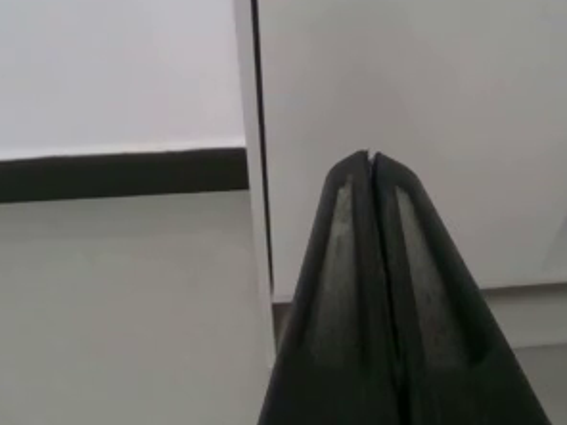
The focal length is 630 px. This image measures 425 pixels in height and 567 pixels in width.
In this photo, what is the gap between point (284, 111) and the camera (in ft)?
1.172

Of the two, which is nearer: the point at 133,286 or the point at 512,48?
the point at 512,48

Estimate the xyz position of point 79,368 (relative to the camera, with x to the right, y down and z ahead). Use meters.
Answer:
(-0.199, 0.153, 0.623)

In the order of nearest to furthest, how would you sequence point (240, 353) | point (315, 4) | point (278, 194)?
point (315, 4)
point (278, 194)
point (240, 353)

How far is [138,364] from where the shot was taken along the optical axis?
2.047ft

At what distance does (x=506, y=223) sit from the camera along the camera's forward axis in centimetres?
45.7

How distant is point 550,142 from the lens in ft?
1.295

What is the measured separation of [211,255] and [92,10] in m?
0.277

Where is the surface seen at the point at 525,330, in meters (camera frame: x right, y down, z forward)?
(0.252, 0.122, 0.635)

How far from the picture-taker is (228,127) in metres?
0.683

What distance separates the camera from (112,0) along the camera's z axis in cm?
57.2

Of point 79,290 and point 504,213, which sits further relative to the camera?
point 79,290

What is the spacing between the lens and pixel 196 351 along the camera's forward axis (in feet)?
2.069

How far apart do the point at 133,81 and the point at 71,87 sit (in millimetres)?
62

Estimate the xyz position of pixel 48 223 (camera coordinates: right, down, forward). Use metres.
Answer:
(-0.266, 0.012, 0.723)

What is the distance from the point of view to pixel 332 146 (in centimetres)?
38.2

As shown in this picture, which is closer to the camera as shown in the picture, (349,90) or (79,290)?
(349,90)

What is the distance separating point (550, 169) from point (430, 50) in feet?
0.471

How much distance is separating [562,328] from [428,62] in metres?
0.416

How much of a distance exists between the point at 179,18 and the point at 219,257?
256mm

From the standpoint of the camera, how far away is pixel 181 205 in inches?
28.84

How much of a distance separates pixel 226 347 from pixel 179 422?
0.277ft

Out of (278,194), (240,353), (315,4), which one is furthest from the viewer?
(240,353)
